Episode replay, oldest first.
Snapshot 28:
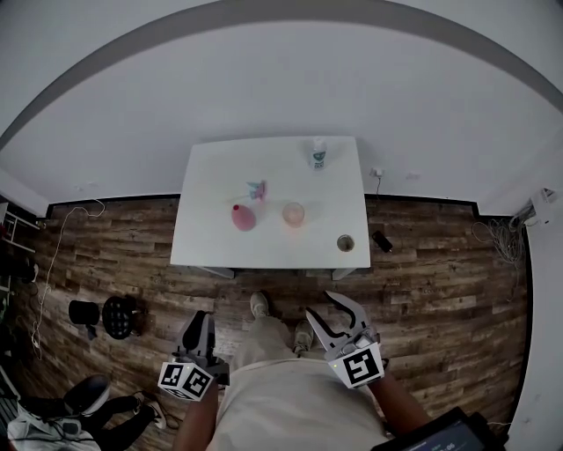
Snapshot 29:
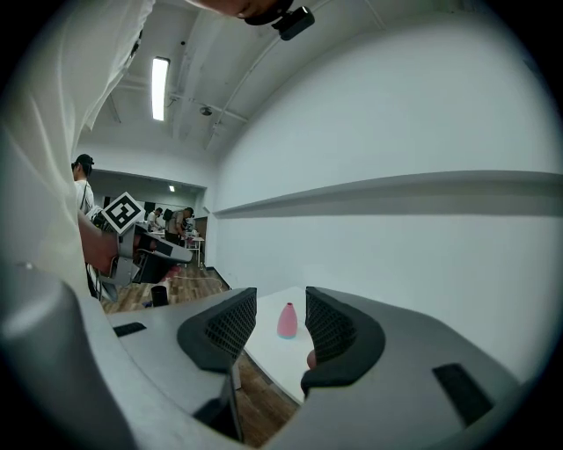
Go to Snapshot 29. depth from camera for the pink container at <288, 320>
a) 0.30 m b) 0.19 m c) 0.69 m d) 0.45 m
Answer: d
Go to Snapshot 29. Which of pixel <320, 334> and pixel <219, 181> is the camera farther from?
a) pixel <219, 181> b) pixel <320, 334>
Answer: a
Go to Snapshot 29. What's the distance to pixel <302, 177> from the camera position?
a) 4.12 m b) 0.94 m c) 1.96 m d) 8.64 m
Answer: b
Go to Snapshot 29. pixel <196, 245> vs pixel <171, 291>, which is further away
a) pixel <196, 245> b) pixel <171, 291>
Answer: a
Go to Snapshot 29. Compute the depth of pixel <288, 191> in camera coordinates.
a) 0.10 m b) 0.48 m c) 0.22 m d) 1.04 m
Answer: d
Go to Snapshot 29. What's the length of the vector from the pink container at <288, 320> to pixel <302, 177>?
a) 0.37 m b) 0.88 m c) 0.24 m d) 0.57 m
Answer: b
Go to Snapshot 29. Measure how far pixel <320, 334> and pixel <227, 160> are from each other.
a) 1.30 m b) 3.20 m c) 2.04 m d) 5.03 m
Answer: b
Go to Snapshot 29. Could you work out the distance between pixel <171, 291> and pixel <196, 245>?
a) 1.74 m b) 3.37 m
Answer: a
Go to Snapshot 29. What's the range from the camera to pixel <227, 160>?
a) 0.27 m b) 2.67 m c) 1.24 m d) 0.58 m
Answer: b
